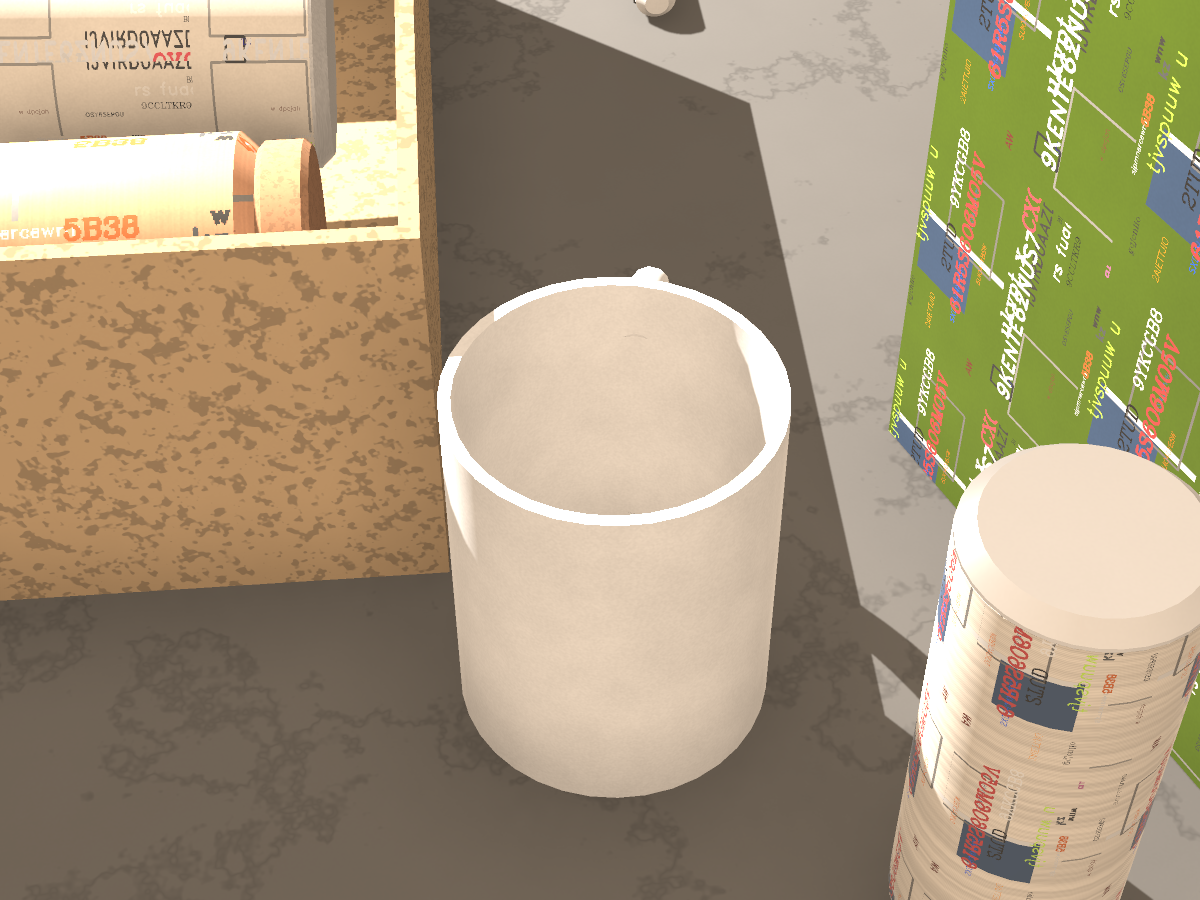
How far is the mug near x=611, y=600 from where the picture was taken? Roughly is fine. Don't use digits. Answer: forty-five centimetres
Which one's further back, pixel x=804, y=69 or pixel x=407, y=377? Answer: pixel x=804, y=69
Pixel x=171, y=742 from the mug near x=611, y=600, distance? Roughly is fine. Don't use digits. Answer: fourteen centimetres
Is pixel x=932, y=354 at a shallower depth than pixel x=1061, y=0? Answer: no
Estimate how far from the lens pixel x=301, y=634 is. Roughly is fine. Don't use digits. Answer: fifty-four centimetres
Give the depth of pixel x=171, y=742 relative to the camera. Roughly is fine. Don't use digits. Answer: fifty-one centimetres
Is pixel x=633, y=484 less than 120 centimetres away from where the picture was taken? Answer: yes
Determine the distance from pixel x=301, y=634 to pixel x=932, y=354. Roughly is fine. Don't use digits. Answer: nineteen centimetres
